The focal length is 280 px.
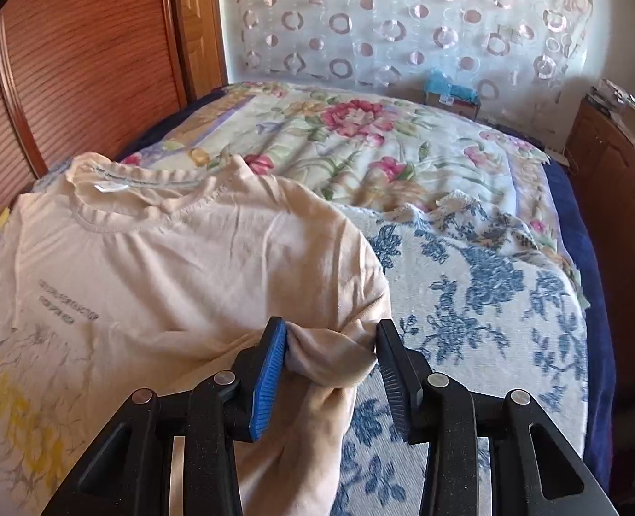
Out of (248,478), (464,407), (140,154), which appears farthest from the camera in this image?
(140,154)

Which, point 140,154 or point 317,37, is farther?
point 317,37

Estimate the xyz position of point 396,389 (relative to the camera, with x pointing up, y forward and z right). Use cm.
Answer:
(-4.2, 8.0, 2.4)

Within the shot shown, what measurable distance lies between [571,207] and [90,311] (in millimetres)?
1090

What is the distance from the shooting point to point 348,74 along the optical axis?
154.6 cm

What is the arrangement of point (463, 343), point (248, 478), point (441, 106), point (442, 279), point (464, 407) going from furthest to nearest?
1. point (441, 106)
2. point (442, 279)
3. point (463, 343)
4. point (248, 478)
5. point (464, 407)

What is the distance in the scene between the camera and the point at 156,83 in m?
0.832

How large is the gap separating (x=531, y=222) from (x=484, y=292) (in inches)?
24.47

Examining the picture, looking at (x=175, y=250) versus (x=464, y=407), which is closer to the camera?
(x=464, y=407)

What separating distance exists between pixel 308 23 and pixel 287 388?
1968mm

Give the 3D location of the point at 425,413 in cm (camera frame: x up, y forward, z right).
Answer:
(-4.4, 6.7, 3.0)

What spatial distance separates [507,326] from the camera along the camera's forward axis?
0.136m

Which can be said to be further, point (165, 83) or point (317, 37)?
point (317, 37)

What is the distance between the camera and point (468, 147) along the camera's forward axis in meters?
0.792

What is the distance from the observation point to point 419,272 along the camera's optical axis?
0.162 meters

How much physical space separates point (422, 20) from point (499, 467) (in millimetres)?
1848

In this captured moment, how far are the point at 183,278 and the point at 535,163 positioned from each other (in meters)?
1.112

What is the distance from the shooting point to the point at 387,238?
0.179 m

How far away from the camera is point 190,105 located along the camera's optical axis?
943 millimetres

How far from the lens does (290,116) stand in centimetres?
90.9

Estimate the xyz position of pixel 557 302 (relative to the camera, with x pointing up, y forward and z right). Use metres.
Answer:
(-0.032, 0.140, 0.163)

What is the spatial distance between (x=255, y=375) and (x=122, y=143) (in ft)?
3.642

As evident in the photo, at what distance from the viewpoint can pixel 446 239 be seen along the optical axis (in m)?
0.177
